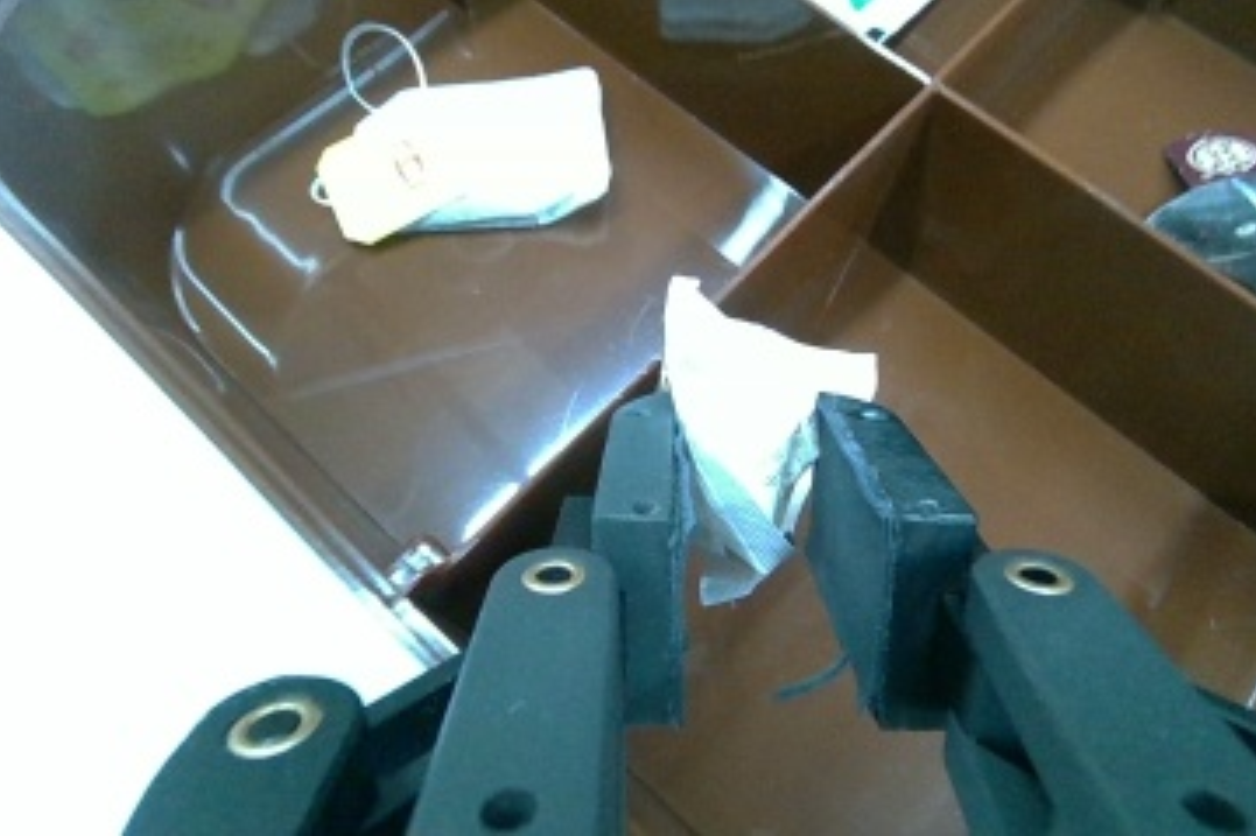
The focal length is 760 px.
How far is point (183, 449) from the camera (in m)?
0.160
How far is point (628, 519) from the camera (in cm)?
7.3
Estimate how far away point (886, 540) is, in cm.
7.4
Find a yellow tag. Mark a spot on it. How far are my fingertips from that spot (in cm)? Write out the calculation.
Where the fingertips would meet: at (747, 467), depth: about 11.4 cm
Yellow tag: at (379, 176), depth: about 17.1 cm
Ahead = object depth - fingertip depth = 17.1 - 11.4 = 5.7 cm
Right of the fingertips: about -7.8 cm
Down from the fingertips: about -6.2 cm
Straight-line distance = sqrt(ahead^2 + right^2 + down^2) = sqrt(5.7^2 + (-7.8)^2 + (-6.2)^2) = 11.5 cm
